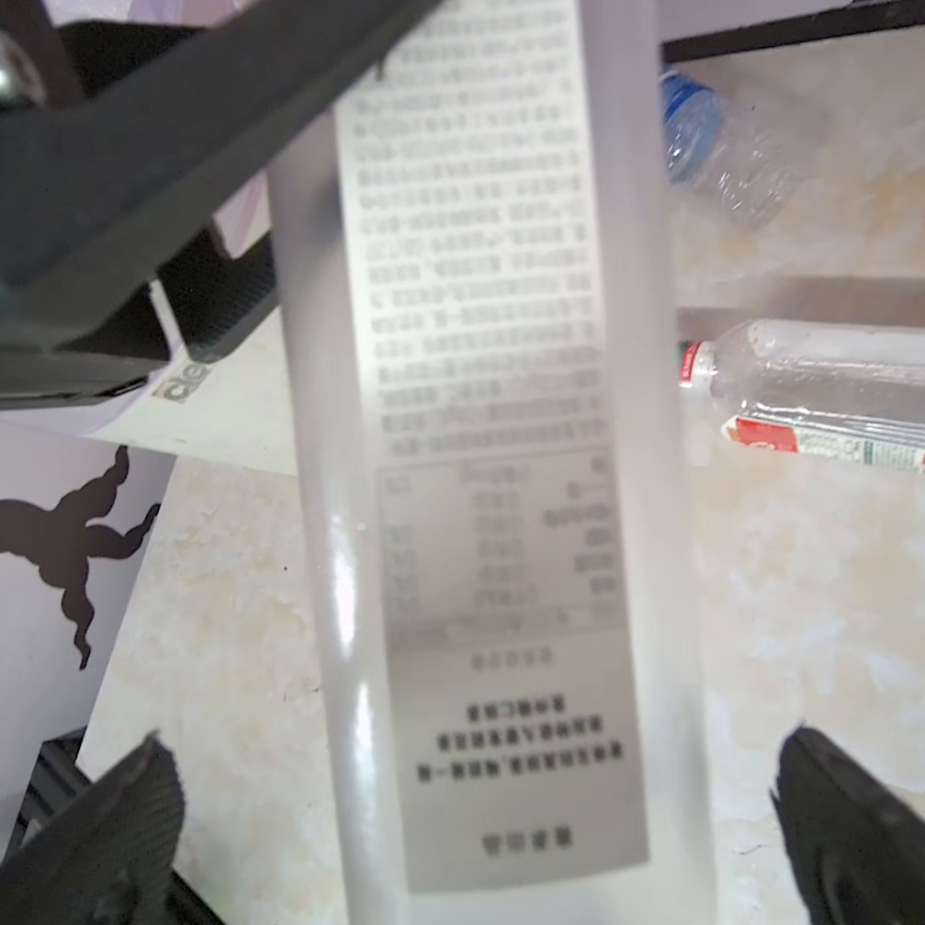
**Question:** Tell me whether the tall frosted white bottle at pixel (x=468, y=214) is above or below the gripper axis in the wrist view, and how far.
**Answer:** 7.3 centimetres up

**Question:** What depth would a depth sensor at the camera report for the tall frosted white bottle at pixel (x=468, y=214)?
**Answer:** 8.1 centimetres

